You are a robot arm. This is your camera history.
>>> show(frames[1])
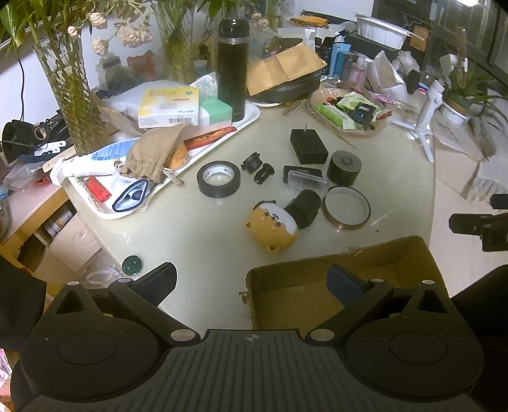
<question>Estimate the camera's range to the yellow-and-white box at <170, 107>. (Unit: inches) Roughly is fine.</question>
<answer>Maybe 15 in.</answer>
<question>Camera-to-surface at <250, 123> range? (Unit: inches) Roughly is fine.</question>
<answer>It's roughly 19 in from the lens.</answer>
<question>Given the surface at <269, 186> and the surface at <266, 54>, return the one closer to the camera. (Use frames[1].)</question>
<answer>Pretty sure it's the surface at <269, 186>.</answer>
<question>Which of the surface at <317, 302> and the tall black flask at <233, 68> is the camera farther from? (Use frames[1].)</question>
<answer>I'd go with the tall black flask at <233, 68>.</answer>
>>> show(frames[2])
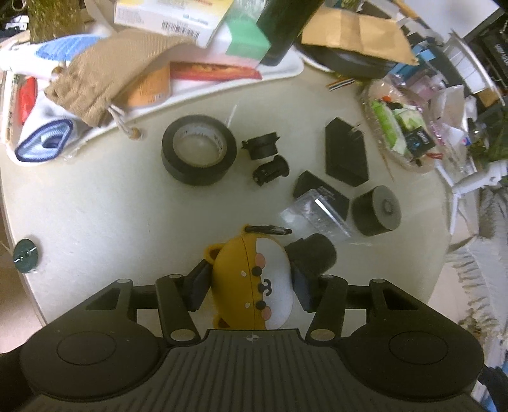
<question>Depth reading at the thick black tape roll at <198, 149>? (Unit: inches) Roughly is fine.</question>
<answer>It's roughly 9 in from the lens.</answer>
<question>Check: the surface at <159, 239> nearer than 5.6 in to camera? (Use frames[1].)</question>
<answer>nope</answer>
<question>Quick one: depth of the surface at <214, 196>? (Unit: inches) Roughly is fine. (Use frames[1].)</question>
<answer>Close to 15 in.</answer>
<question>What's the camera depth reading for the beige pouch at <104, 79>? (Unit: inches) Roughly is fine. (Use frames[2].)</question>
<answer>The depth is 6 in.</answer>
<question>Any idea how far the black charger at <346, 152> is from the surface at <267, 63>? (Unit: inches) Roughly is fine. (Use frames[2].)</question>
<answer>Roughly 7 in in a straight line.</answer>
